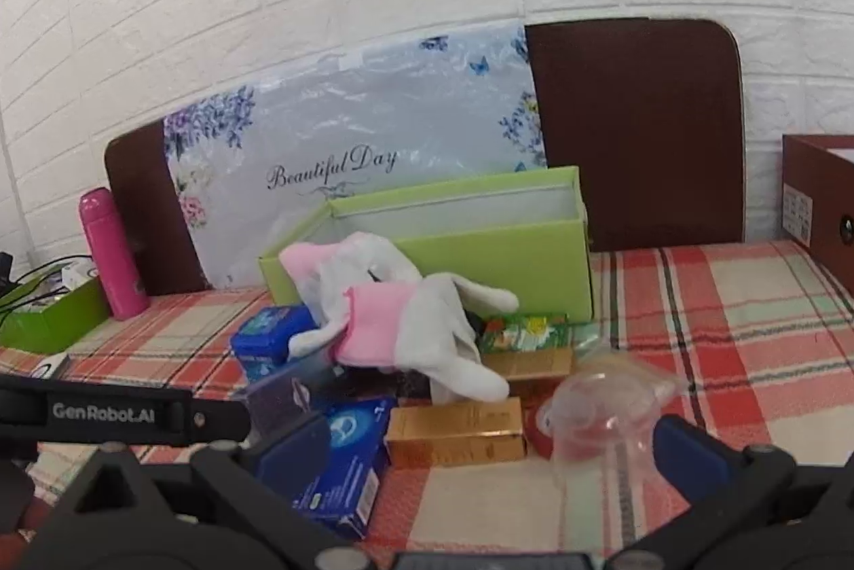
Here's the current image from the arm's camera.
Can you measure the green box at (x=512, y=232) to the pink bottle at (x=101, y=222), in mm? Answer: About 599 mm.
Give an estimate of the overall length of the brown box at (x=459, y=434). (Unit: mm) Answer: It's about 79 mm long.
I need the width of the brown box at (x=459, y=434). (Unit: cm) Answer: It's about 3.6 cm across.
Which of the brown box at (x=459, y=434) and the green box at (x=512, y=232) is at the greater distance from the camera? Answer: The farther one is the green box.
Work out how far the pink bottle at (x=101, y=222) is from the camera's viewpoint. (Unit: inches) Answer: Around 21.8 in.
